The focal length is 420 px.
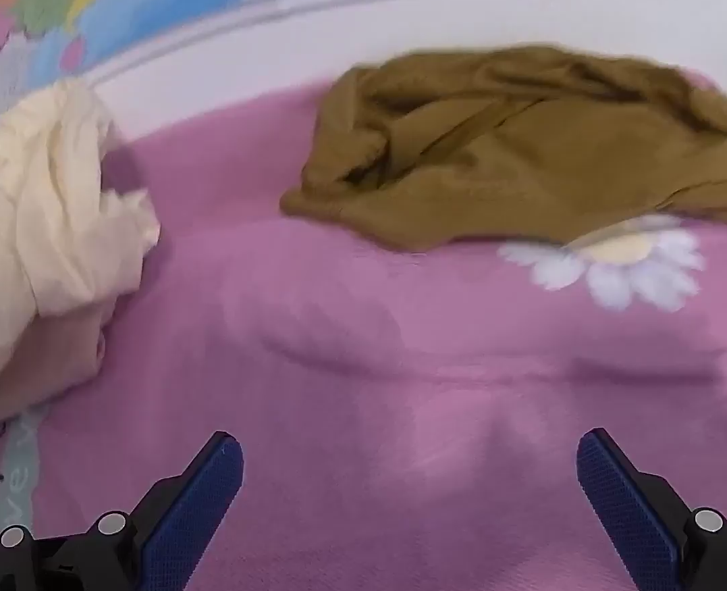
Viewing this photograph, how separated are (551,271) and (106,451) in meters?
0.261

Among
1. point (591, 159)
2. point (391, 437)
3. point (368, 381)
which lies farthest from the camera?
point (591, 159)

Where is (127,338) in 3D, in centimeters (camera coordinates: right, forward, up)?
(-15.4, 23.8, -2.5)

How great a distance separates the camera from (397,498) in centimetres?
13.9

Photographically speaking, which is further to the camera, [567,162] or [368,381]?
[567,162]

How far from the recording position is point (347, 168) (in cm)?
29.4

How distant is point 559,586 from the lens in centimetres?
10.0

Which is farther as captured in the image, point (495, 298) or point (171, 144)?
point (171, 144)

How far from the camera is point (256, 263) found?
0.271 m

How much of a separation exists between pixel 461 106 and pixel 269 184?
17.7 cm

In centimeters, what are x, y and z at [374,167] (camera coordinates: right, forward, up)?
(0.7, 29.9, 9.5)

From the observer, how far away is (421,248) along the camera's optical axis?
9.83 inches

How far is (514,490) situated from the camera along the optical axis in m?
0.132

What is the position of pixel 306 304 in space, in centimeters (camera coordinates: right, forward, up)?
(-3.2, 23.2, -0.5)

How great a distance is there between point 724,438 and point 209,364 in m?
0.252

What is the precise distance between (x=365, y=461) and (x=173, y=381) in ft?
0.386

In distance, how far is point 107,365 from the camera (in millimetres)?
222

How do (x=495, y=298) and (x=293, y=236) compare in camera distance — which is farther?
(x=293, y=236)

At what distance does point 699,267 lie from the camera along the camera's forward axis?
198 millimetres

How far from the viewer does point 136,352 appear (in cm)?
22.7

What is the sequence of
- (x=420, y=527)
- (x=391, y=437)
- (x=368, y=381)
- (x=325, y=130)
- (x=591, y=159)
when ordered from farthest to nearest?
1. (x=325, y=130)
2. (x=591, y=159)
3. (x=368, y=381)
4. (x=391, y=437)
5. (x=420, y=527)

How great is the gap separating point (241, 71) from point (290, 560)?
36.4cm

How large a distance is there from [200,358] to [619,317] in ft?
0.733
